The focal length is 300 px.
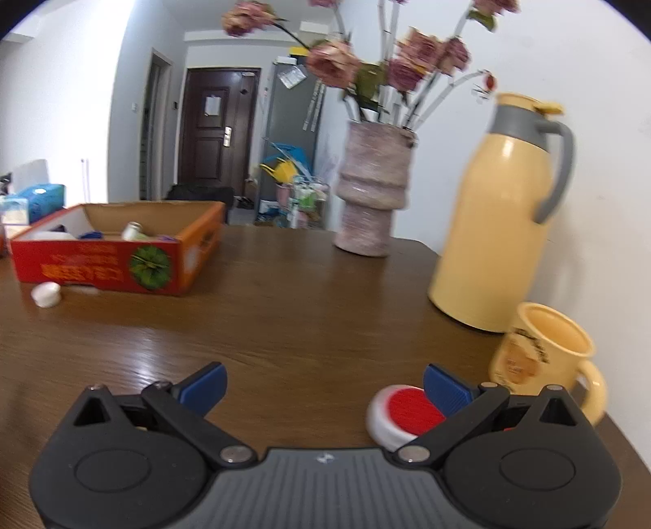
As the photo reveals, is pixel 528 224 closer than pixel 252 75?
Yes

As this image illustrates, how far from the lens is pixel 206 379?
0.344 feet

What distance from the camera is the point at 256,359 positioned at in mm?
263

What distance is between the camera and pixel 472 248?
34.0 centimetres

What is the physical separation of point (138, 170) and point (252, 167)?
6.153 ft

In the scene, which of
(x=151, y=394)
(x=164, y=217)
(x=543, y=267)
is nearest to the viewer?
(x=151, y=394)

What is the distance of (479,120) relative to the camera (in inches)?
21.93

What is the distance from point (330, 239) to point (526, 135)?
42.1 cm

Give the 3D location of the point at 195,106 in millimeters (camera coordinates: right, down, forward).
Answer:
(-1997, -2841, 3641)

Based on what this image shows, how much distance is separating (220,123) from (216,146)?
37.0cm

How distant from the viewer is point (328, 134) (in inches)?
87.08

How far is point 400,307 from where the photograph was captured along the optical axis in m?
0.39

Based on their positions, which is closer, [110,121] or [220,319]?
[220,319]

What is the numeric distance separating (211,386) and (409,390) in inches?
6.06

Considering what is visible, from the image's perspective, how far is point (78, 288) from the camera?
307mm

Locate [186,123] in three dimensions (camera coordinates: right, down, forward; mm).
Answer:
(-2147, -2604, 3734)

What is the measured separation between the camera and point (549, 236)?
39.3 centimetres
